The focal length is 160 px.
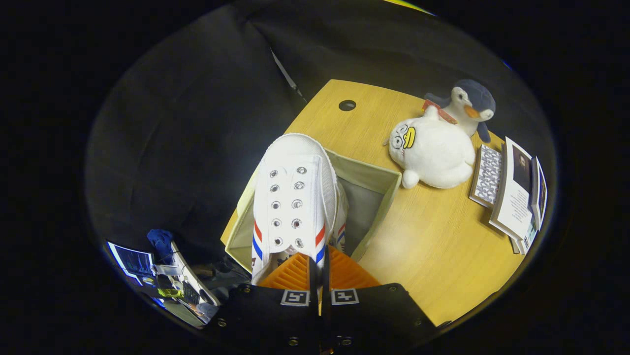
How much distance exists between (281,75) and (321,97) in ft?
1.322

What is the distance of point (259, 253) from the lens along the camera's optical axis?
119mm

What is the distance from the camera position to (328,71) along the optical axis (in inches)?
20.72

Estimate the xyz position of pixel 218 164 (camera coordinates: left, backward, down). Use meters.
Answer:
(0.532, -0.732, -0.116)

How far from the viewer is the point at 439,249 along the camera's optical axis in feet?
0.856

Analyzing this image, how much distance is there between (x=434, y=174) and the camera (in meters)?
0.249

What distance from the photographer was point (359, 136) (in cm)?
41.0

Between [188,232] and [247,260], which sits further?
[188,232]

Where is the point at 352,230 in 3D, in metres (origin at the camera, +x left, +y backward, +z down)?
(-0.073, -0.341, 0.119)

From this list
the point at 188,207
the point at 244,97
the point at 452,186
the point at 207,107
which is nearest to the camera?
the point at 452,186

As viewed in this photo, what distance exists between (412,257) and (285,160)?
34.8 centimetres

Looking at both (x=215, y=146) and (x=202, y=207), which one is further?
(x=202, y=207)

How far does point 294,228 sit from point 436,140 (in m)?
0.286

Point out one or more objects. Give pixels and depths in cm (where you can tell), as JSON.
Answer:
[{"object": "open box", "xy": [379, 197]}, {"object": "white shoe", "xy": [292, 197], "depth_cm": 12.8}]

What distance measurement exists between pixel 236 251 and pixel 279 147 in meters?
0.251

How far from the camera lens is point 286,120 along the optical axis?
35.30 inches

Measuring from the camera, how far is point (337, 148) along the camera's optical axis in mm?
422

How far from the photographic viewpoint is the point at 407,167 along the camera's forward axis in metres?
0.290
